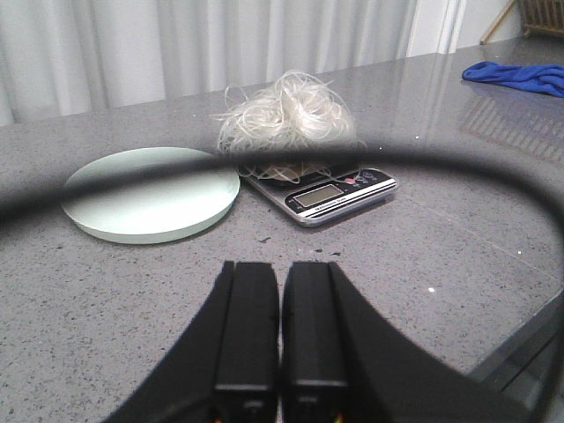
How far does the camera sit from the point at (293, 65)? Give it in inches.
37.7 in
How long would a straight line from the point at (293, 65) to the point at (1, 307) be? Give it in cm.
75.9 cm
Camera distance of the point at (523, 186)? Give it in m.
0.545 m
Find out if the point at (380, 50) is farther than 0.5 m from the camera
yep
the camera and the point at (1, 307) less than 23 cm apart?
nope
